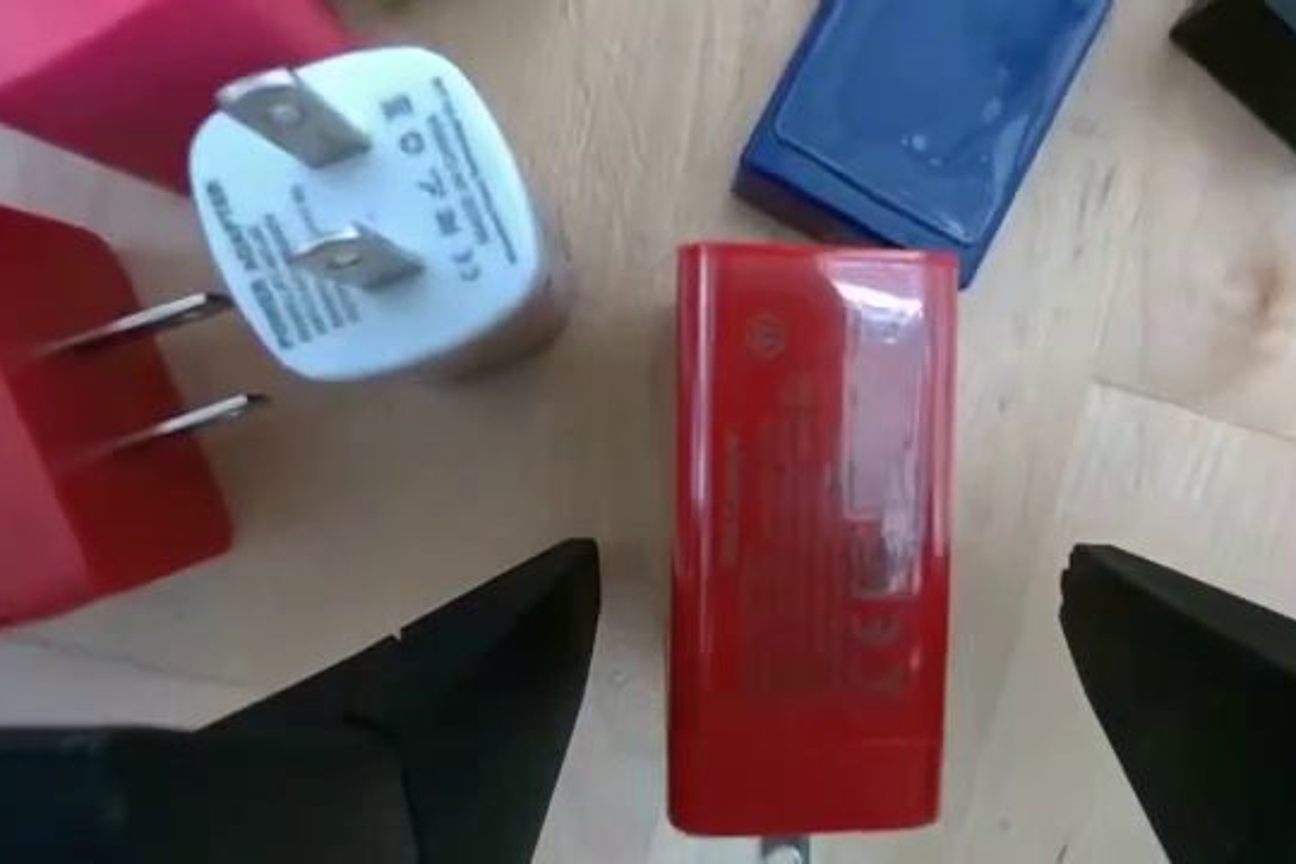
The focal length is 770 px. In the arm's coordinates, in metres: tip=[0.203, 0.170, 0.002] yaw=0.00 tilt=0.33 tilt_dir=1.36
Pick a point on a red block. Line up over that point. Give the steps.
Red block: at (814, 553)
Spot straight below the gripper: (824, 564)
Error right in the image ≈ -0.006 m
Error up in the image ≈ 0.008 m
Image right, in the arm's axes = (cos(yaw), sin(yaw)) = (cos(0.00), sin(0.00)) = (1.000, 0.000)
Image up, in the arm's axes = (-sin(yaw), cos(yaw)) = (0.000, 1.000)
Move = error right × image right + error up × image up = -0.006 × (1.000, 0.000) + 0.008 × (0.000, 1.000) = (-0.006, 0.008) m
Goal = tip + move = (0.203, 0.170) + (-0.006, 0.008) = (0.197, 0.178) m
Distance to move = √((-0.006)² + 0.008²) = 0.010 m
Lined up to begin with (within 0.02 m)? 0.010 < 0.02, so yes
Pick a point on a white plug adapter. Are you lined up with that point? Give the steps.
White plug adapter: at (373, 229)
Spot straight below the gripper: (824, 564)
Error right in the image ≈ -0.050 m
Error up in the image ≈ 0.040 m
Image right, in the arm's axes = (cos(yaw), sin(yaw)) = (cos(0.00), sin(0.00)) = (1.000, 0.000)
Image up, in the arm's axes = (-sin(yaw), cos(yaw)) = (0.000, 1.000)
Move = error right × image right + error up × image up = -0.050 × (1.000, 0.000) + 0.040 × (0.000, 1.000) = (-0.050, 0.040) m
Goal = tip + move = (0.203, 0.170) + (-0.050, 0.040) = (0.153, 0.210) m
Distance to move = √((-0.050)² + 0.040²) = 0.064 m
Lined up (within 0.02 m)? 0.064 ≥ 0.02, so no
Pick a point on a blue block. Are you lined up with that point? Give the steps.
Blue block: at (925, 121)
Spot straight below the gripper: (824, 564)
Error right in the image ≈ 0.012 m
Error up in the image ≈ 0.060 m
Image right, in the arm's axes = (cos(yaw), sin(yaw)) = (cos(0.00), sin(0.00)) = (1.000, 0.000)
Image up, in the arm's axes = (-sin(yaw), cos(yaw)) = (0.000, 1.000)
Move = error right × image right + error up × image up = 0.012 × (1.000, 0.000) + 0.060 × (0.000, 1.000) = (0.012, 0.060) m
Goal = tip + move = (0.203, 0.170) + (0.012, 0.060) = (0.215, 0.230) m
Distance to move = √(0.012² + 0.060²) = 0.061 m
Lined up (within 0.02 m)? 0.061 ≥ 0.02, so no
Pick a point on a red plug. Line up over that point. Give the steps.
Red plug: at (78, 433)
Spot straight below the gripper: (824, 564)
Error right in the image ≈ -0.087 m
Error up in the image ≈ 0.020 m
Image right, in the arm's axes = (cos(yaw), sin(yaw)) = (cos(0.00), sin(0.00)) = (1.000, 0.000)
Image up, in the arm's axes = (-sin(yaw), cos(yaw)) = (0.000, 1.000)
Move = error right × image right + error up × image up = -0.087 × (1.000, 0.000) + 0.020 × (0.000, 1.000) = (-0.087, 0.020) m
Goal = tip + move = (0.203, 0.170) + (-0.087, 0.020) = (0.116, 0.190) m
Distance to move = √((-0.087)² + 0.020²) = 0.089 m
Lined up to begin with (within 0.02 m)? 0.089 ≥ 0.02, so no
